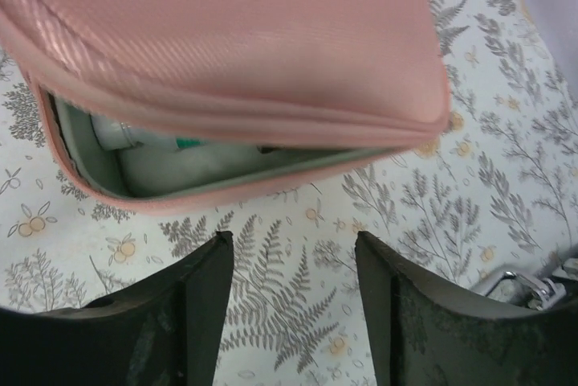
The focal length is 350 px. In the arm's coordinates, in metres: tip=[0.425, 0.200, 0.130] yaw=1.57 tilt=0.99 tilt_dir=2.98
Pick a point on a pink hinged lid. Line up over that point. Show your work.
Pink hinged lid: at (175, 80)
Going straight down, the gripper lands at: (258, 235)
Gap right in the picture: about -0.042 m
Gap up in the picture: about 0.037 m
Picture right, in the arm's axes = (cos(yaw), sin(yaw)) = (cos(1.57), sin(1.57)) = (0.001, 1.000)
Picture up, in the arm's axes = (-sin(yaw), cos(yaw)) = (-1.000, 0.001)
Move = gap right * picture right + gap up * picture up = -0.042 * (0.001, 1.000) + 0.037 * (-1.000, 0.001) = (-0.037, -0.042) m
New position = tip + move = (0.425, 0.200) + (-0.037, -0.042) = (0.388, 0.158) m
Distance to move = sqrt((-0.037)^2 + (-0.042)^2) = 0.056 m
Lined up already (within 0.02 m)? 0.056 >= 0.02, so no
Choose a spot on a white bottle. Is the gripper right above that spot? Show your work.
White bottle: at (118, 136)
Going straight down, the gripper lands at: (258, 235)
Gap right in the picture: about -0.094 m
Gap up in the picture: about 0.064 m
Picture right, in the arm's axes = (cos(yaw), sin(yaw)) = (cos(1.57), sin(1.57)) = (0.001, 1.000)
Picture up, in the arm's axes = (-sin(yaw), cos(yaw)) = (-1.000, 0.001)
Move = gap right * picture right + gap up * picture up = -0.094 * (0.001, 1.000) + 0.064 * (-1.000, 0.001) = (-0.064, -0.094) m
New position = tip + move = (0.425, 0.200) + (-0.064, -0.094) = (0.361, 0.106) m
Distance to move = sqrt((-0.064)^2 + (-0.094)^2) = 0.114 m
Lined up (within 0.02 m)? 0.114 >= 0.02, so no
